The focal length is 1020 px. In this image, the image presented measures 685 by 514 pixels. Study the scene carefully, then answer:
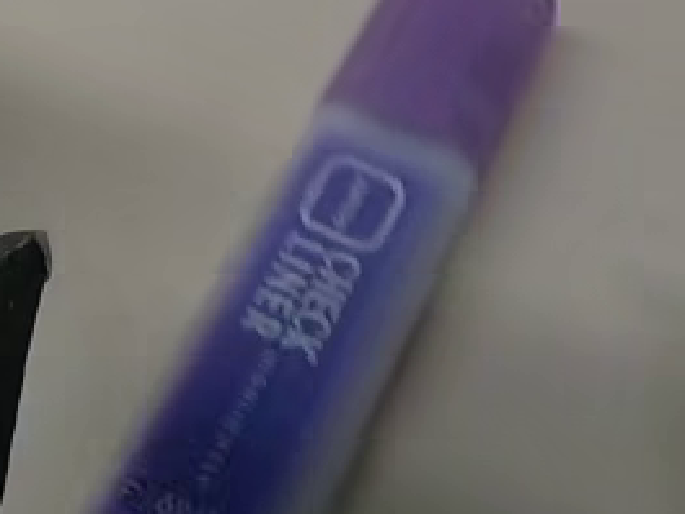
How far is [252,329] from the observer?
0.401 feet

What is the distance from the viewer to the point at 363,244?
0.128 meters

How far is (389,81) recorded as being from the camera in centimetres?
13.8

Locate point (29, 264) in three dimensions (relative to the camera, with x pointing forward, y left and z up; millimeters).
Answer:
(97, 30, -1)

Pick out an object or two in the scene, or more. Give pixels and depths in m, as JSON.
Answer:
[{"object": "purple marker", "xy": [308, 321], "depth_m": 0.123}]

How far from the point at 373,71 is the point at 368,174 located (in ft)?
0.055

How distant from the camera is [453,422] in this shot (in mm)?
139

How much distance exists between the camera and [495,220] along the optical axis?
15.2 centimetres

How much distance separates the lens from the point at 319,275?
0.125 m

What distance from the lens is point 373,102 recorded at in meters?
0.136

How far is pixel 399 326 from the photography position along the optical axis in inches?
5.04

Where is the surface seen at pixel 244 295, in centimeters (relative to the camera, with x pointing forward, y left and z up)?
(12.5, 1.2, -0.5)
